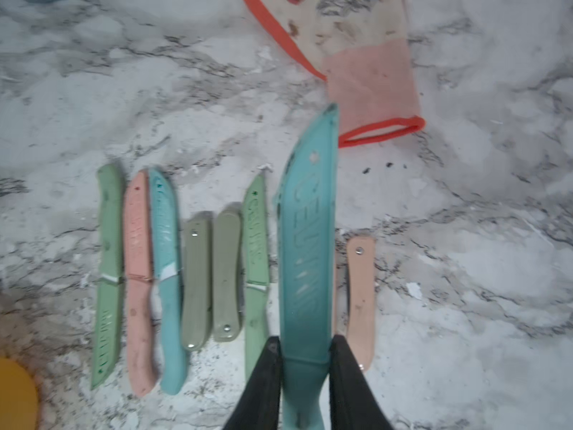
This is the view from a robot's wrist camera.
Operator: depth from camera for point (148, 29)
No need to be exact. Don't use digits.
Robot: Twenty-two centimetres
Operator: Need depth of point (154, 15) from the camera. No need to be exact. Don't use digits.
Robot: Twenty-two centimetres
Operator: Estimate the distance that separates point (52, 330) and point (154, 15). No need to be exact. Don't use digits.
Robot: Twenty-seven centimetres
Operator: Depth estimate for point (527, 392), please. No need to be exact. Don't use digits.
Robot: Eighteen centimetres
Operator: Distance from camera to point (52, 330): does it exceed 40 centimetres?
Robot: No
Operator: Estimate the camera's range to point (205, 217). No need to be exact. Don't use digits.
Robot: Twenty-one centimetres
